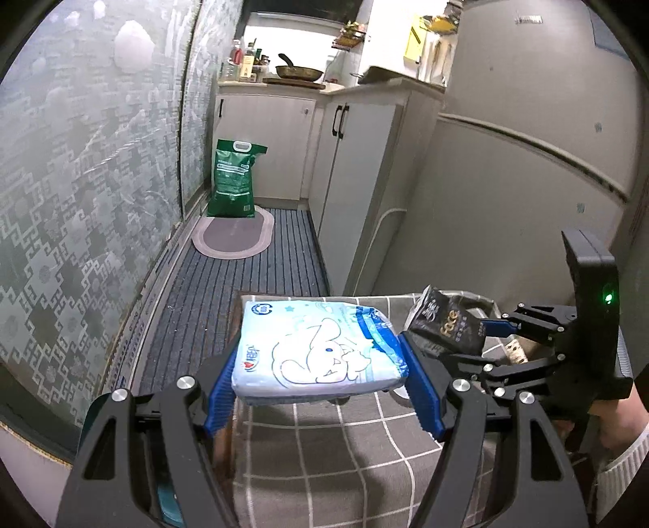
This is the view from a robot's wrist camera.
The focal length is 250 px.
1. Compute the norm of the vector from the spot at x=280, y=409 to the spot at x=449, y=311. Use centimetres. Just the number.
15.9
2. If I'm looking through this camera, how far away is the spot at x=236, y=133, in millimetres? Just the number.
1123
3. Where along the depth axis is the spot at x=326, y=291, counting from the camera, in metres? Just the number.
0.941
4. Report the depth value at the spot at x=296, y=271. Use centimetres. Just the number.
101.0
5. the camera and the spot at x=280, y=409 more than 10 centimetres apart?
yes
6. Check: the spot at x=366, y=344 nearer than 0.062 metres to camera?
no
